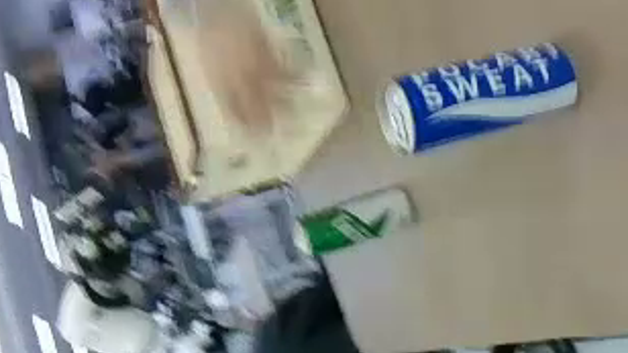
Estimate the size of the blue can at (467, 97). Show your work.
True span ≈ 13.9 cm
Endpoints: (382, 121), (573, 68)
Span in the image = √((573 − 382)² + (121 − 68)²) = 198 px
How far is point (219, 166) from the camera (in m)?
0.977
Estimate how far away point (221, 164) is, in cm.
98.5
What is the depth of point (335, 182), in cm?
109.5
